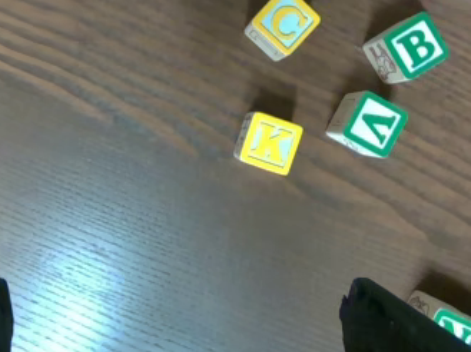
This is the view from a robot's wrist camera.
The yellow-topped cube at column 271, row 135 lies ahead of the gripper tips, along the gripper axis, by 17.3 centimetres.
The block at column 282, row 25 lies ahead of the gripper tips, along the gripper axis, by 19.9 centimetres.
To be in line with the yellow-topped cube at column 271, row 135, the fingertips should slide 5.7 centimetres to the right.
In image space, the end effector points at the block at column 282, row 25 after moving up.
The left-right offset of the block at column 282, row 25 with respect to the end effector is 6.3 centimetres to the right.
